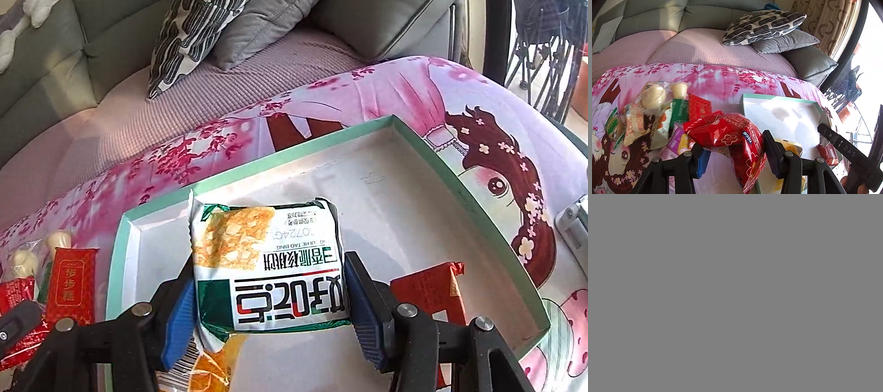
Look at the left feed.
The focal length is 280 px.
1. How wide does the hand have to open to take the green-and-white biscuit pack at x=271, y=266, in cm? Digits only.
5.7
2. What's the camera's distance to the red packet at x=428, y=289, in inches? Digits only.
5.2
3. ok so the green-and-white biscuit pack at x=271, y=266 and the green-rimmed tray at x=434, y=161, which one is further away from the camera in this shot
green-rimmed tray
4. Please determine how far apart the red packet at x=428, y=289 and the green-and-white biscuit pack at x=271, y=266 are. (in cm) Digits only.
10.1
